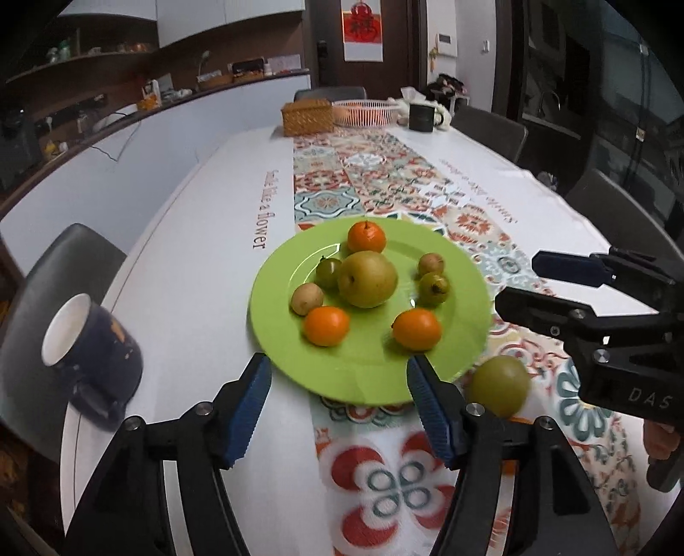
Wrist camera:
spatial distance the pink basket at (364,112) to the large green fruit at (501,385) (mm):
855
point-to-point distance the spot at pixel (367,302)–the wicker box at (307,116) (mm):
719
nearer of the wicker box at (307,116) and the green plate at (465,273):
green plate
the black mug at (422,116) ↔ the green plate at (465,273) distance (mm):
718
the black mug at (422,116) depth (from camera) (mm):
685
true distance the large pear at (367,277) to the spot at pixel (362,148) (mm):
510
